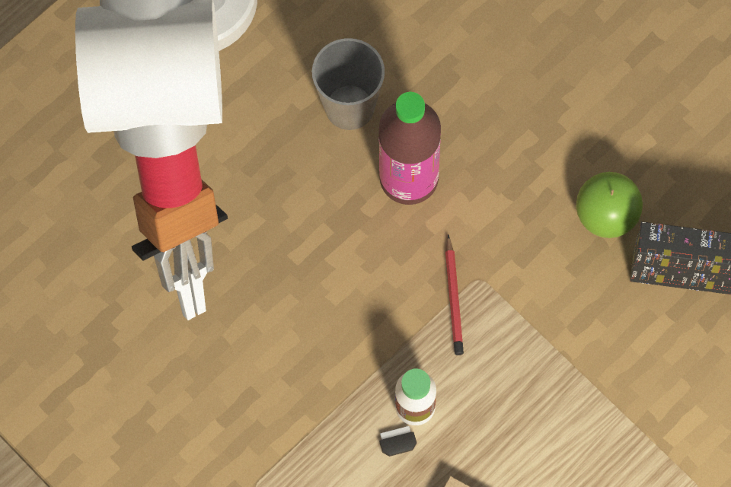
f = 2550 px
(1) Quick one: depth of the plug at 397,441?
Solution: approximately 2.72 meters
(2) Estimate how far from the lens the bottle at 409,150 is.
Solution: approximately 2.67 meters
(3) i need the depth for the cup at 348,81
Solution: approximately 2.85 meters
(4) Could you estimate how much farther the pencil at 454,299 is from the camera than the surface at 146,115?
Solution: approximately 0.57 meters
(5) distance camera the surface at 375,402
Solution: approximately 2.74 meters
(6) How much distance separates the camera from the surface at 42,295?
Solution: approximately 2.78 meters
